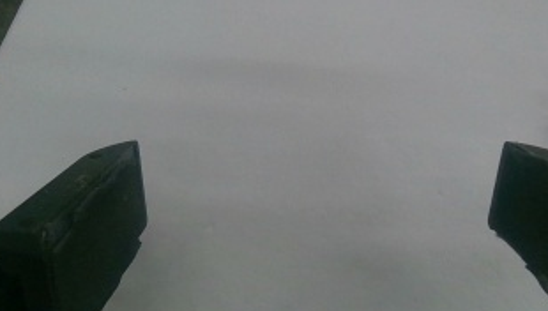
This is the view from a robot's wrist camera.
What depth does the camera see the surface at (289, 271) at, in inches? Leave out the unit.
4.5

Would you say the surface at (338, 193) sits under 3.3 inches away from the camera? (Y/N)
N

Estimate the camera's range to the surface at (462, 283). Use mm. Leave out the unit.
117

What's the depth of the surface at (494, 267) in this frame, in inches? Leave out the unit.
4.8

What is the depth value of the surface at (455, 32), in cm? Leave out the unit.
17.4

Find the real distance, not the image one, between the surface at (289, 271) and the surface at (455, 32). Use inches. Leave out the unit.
5.3

